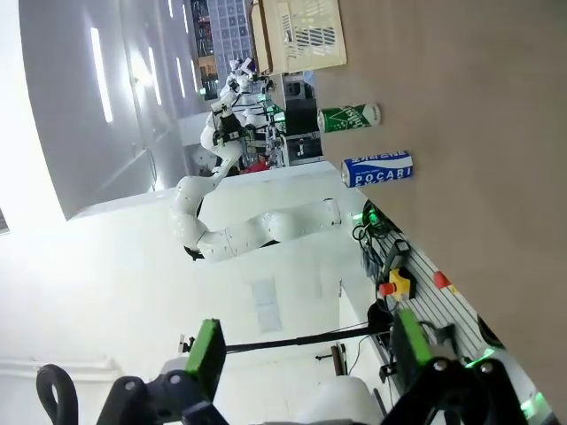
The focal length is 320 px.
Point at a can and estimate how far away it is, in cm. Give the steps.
Location: (384, 167)
Edge pixels: (375, 155), (379, 183)
Apparent size = √((379 - 375)² + (183 - 155)²) = 28 px
Physical size ≈ 4.9 cm
Distance = focal length · physical size / apparent size = 320 · 4.9 / 28 = 56.0 cm
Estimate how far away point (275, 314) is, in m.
2.526
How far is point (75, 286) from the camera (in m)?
2.139
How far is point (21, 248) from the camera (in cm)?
193.1
